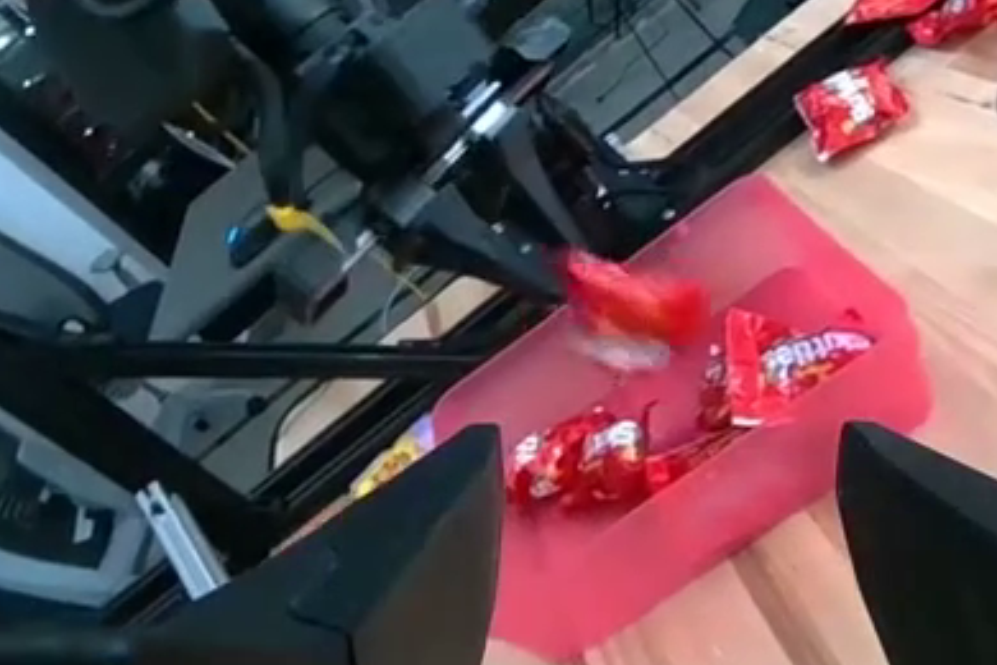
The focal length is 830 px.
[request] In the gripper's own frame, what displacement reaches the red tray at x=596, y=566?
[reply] Left by 1.5 centimeters / down by 18.8 centimeters / forward by 22.1 centimeters
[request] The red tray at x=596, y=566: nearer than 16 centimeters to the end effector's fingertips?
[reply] No
